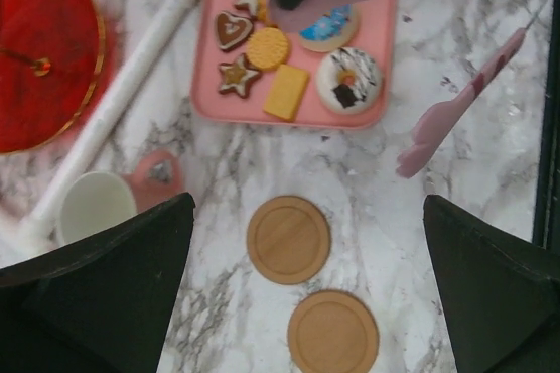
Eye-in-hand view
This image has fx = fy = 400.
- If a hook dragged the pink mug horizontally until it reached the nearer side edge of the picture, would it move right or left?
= left
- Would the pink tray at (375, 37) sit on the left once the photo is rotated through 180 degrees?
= yes
